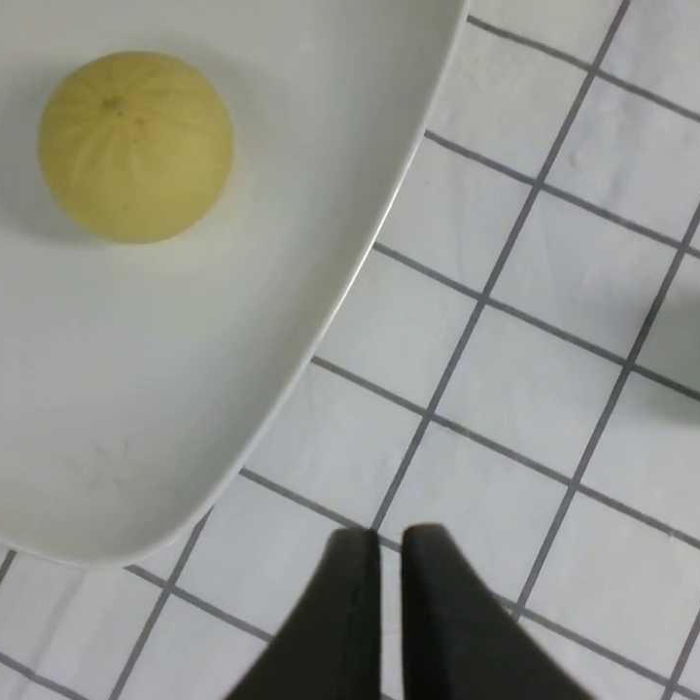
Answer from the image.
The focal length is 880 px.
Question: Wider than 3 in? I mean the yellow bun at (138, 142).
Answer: No.

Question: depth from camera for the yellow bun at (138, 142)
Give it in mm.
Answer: About 234 mm.

